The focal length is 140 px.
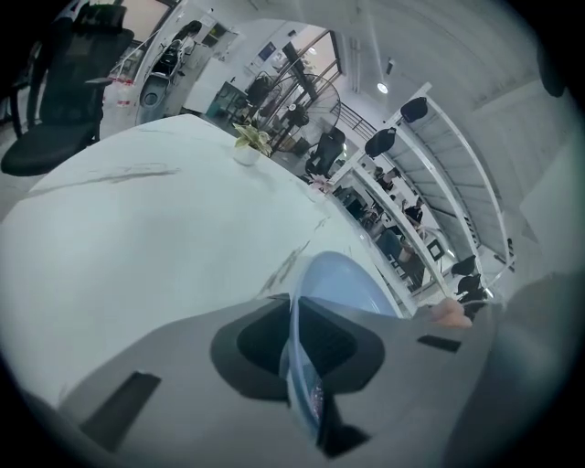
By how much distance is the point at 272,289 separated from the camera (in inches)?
5.02

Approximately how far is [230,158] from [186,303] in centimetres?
28.0

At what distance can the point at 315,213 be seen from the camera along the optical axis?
1.235 ft

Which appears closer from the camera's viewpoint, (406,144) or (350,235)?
(350,235)

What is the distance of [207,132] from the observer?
273mm

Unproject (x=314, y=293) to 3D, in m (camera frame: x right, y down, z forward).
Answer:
(0.026, 0.072, 0.149)

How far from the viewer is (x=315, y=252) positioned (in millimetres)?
231

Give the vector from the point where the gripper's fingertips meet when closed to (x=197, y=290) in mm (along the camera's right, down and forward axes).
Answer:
(-76, -11, -26)

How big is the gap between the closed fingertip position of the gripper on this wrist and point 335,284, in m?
0.080

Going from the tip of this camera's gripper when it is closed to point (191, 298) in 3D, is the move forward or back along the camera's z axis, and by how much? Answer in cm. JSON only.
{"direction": "back", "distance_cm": 3.3}

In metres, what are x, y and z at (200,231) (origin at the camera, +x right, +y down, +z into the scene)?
(-0.086, 0.001, 0.116)

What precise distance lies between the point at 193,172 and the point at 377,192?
1070 mm

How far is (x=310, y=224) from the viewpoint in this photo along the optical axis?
0.298 metres

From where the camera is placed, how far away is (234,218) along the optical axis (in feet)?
0.521

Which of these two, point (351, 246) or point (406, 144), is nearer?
point (351, 246)

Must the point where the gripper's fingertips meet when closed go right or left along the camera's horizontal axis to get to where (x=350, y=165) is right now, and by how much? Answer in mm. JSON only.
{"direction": "right", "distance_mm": 419}

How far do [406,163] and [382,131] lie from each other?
50.0 cm

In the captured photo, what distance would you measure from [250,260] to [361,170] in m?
1.041

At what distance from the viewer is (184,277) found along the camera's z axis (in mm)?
82

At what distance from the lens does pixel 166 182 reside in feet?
0.386

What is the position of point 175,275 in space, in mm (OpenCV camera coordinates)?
(-83, 32, 79)

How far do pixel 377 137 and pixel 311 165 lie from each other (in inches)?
59.42

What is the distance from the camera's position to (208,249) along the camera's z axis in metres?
0.111

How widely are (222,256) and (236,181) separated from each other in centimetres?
14.8

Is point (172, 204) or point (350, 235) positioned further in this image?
point (350, 235)

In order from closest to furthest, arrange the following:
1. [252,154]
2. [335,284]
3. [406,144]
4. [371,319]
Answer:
[371,319], [335,284], [252,154], [406,144]

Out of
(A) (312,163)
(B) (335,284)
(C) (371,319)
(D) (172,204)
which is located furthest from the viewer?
(A) (312,163)
